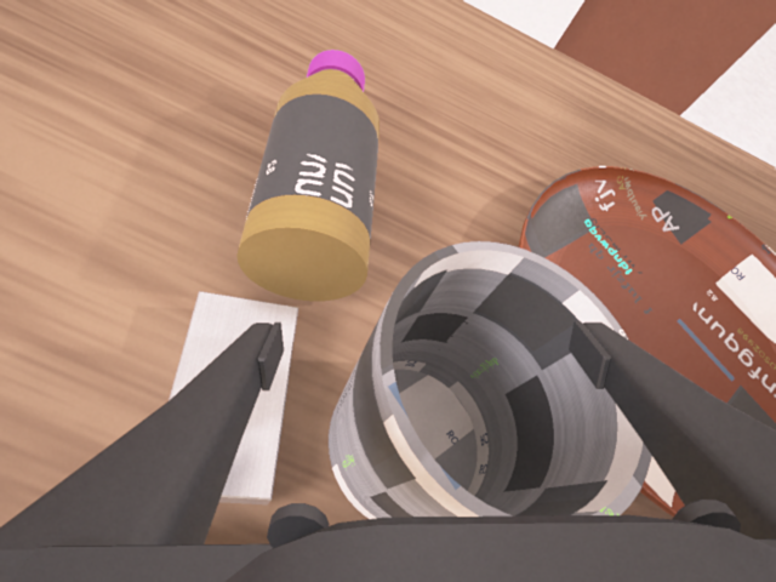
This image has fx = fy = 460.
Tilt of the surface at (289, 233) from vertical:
2°
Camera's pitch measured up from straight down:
35°
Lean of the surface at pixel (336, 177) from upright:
78°
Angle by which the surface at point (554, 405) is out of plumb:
4°
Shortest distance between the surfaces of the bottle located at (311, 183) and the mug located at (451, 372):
3 centimetres
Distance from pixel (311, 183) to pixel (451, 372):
9 centimetres
